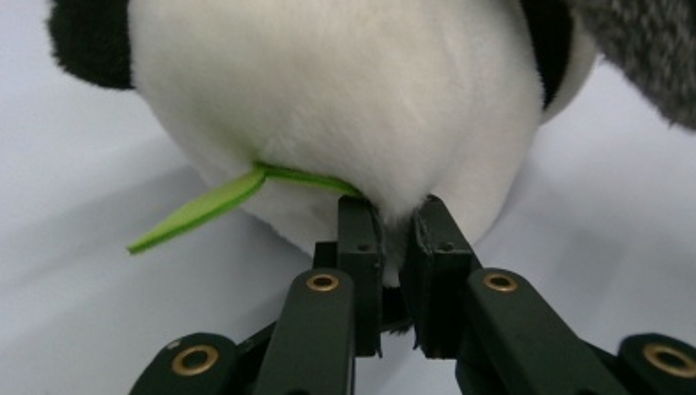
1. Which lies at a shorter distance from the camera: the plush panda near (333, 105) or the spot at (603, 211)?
the plush panda near (333, 105)
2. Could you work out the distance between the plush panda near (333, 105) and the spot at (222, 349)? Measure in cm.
approximately 6.8 centimeters
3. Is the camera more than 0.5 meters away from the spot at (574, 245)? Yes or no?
no
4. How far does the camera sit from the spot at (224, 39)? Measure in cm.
approximately 9.9 centimeters
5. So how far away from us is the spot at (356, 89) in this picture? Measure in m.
approximately 0.103 meters
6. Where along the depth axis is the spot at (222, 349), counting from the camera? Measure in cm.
approximately 5.8 centimeters
